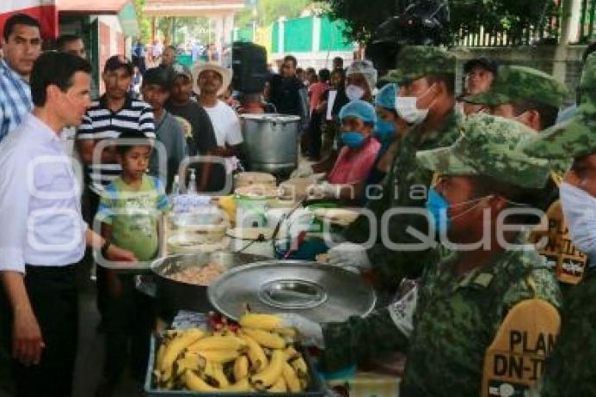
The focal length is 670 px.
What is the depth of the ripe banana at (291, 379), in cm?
213.5
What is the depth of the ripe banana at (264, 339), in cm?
227.9
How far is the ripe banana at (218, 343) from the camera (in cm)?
228.7
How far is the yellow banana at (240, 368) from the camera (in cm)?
220.5
